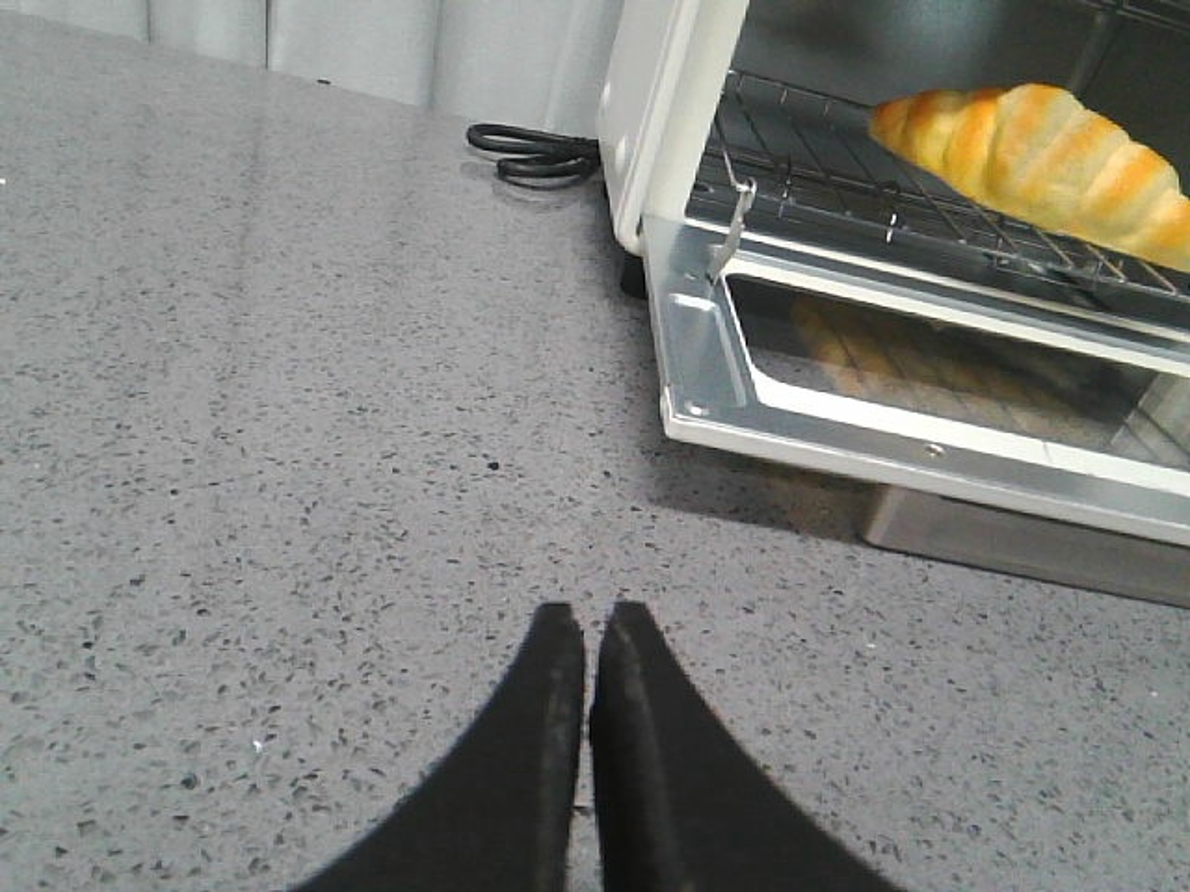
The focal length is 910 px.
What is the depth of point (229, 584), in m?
0.212
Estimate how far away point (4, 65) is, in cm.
48.9
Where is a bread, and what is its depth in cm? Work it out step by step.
Position in the image: (1034, 157)
Opposite edges: (1020, 217), (1067, 94)
Span in the image = √((1067 - 1020)² + (217 - 94)²) = 132 px
Actual span ≈ 5.5 cm
Distance from the camera = focal length · actual span / span in the image = 910 · 5.5 / 132 = 37.9 cm
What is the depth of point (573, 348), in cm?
35.9
